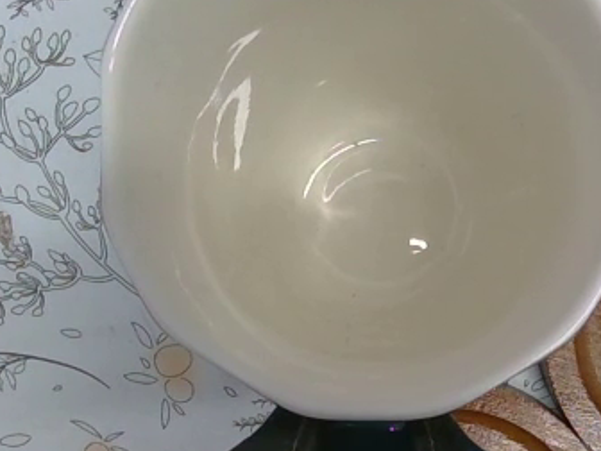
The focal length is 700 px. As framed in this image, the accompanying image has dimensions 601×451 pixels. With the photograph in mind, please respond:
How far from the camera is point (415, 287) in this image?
124 millimetres

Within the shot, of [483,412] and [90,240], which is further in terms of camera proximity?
[90,240]

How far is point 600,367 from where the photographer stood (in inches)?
8.03

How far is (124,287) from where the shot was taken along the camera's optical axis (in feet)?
0.779

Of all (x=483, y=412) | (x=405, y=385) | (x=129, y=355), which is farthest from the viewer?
(x=129, y=355)

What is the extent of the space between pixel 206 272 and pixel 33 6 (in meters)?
0.164

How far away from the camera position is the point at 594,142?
0.104 m

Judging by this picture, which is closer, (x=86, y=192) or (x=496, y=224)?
(x=496, y=224)

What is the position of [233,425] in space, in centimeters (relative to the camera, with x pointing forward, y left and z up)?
(23.2, 2.2, -6.7)

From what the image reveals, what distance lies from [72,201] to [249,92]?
13.4 centimetres

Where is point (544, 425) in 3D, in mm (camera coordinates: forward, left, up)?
(207, -76, -62)

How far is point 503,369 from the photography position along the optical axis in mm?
100

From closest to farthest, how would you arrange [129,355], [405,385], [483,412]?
[405,385] → [483,412] → [129,355]

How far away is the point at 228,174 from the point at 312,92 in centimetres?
2.1

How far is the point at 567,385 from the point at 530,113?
123 millimetres

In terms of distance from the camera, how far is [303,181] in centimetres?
13.1

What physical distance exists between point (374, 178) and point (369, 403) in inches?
1.74

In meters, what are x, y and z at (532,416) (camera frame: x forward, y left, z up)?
(0.207, -0.072, -0.059)

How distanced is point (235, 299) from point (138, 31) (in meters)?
0.043

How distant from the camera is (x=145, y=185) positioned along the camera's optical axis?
0.114 metres

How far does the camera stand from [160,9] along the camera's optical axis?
4.46 inches

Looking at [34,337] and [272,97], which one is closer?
[272,97]

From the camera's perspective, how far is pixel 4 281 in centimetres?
24.3
